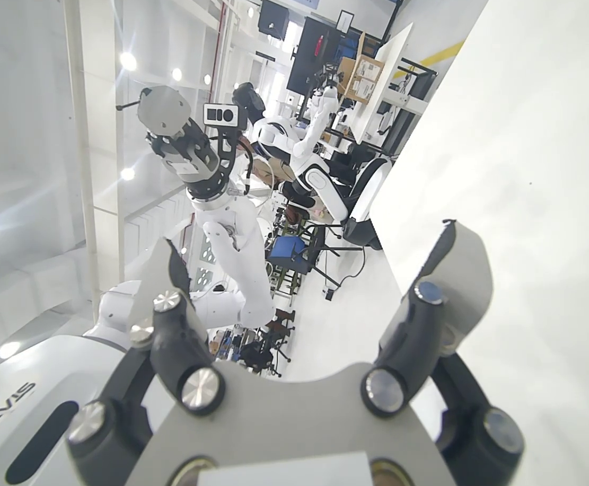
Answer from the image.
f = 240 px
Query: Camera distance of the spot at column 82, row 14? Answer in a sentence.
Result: That's 2.46 m.
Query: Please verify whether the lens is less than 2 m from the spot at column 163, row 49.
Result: no
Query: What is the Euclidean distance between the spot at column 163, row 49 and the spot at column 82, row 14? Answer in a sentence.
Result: My estimate is 1.15 m.
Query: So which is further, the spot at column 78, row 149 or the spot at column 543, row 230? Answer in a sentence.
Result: I'd go with the spot at column 78, row 149.
